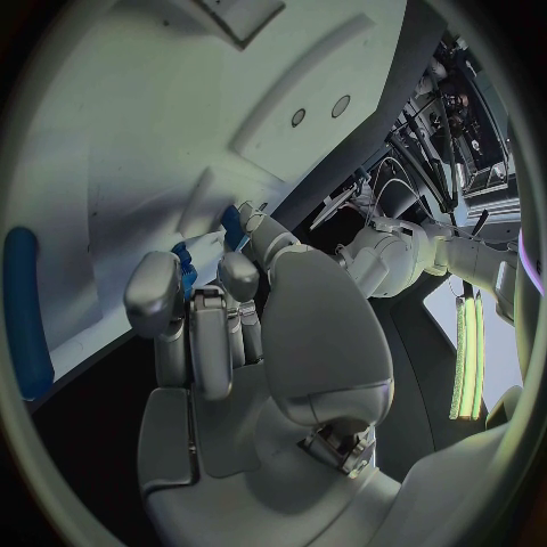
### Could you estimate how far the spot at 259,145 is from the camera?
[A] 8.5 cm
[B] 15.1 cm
A

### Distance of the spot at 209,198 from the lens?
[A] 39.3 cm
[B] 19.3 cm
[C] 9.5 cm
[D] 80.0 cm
C

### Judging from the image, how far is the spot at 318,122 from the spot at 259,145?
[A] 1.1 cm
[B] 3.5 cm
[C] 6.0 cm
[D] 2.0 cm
C

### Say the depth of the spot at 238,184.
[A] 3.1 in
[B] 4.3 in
B

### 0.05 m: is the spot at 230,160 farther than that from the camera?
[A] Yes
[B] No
A

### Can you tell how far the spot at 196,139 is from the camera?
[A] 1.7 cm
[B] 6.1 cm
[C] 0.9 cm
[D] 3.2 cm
B

